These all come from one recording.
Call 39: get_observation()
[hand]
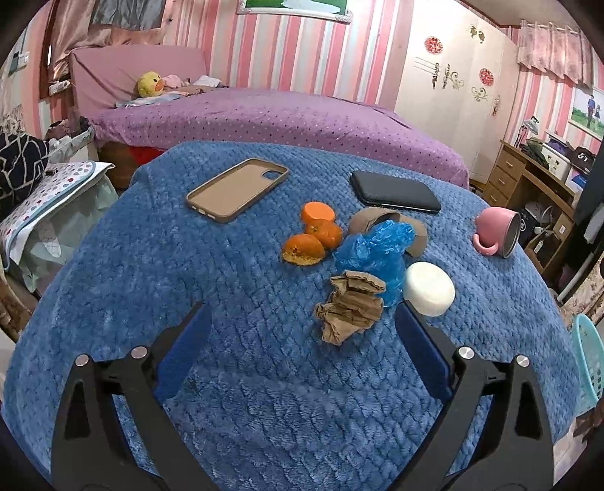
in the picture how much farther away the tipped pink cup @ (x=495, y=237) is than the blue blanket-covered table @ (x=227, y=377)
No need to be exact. 6 in
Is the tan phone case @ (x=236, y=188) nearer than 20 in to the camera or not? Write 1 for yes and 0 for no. 1
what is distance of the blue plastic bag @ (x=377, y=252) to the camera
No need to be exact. 7 in
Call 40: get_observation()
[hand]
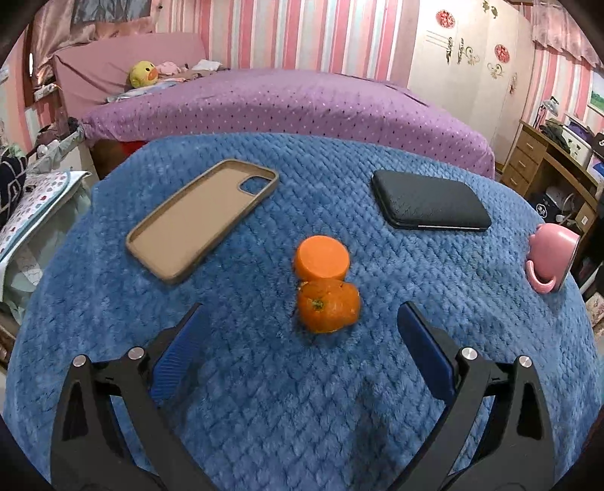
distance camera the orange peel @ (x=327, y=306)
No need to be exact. 5 in
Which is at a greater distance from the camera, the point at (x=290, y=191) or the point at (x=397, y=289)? the point at (x=290, y=191)
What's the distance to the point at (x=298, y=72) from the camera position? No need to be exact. 59 in
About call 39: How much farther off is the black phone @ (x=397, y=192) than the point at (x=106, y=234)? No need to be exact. 6 in
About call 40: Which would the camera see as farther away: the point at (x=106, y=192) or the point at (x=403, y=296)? the point at (x=106, y=192)
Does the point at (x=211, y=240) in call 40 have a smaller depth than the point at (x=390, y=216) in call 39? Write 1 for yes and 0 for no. 1
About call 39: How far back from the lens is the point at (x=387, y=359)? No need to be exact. 6 in
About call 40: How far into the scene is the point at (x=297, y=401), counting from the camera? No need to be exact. 4 in
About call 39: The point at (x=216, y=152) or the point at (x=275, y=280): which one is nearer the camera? the point at (x=275, y=280)
